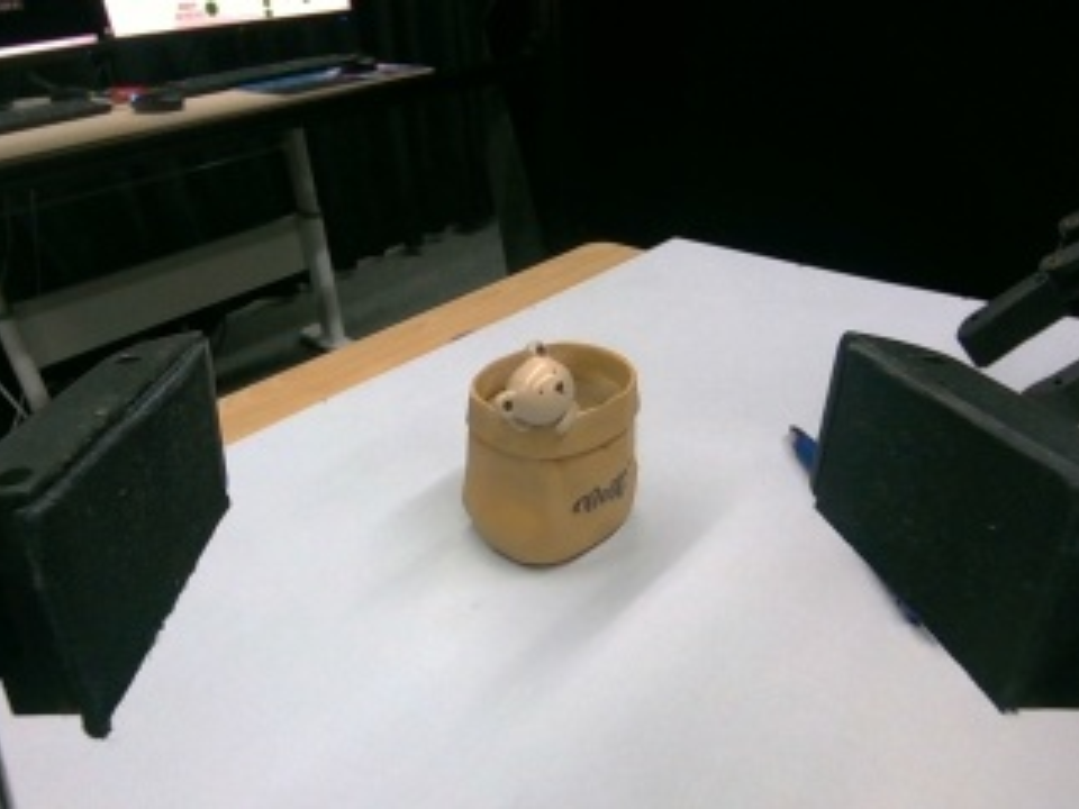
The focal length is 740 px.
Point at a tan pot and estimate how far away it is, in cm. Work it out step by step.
Pixel: (551, 480)
Edges: (471, 451), (633, 457)
Size in the image = sqrt((633 - 471)^2 + (457 - 451)^2) = 162 px
True size ≈ 7.4 cm
Distance = focal length * true size / size in the image = 740 * 7.4 / 162 = 33.8 cm
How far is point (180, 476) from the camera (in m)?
0.090
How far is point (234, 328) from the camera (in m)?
2.277
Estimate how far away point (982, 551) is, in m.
0.076
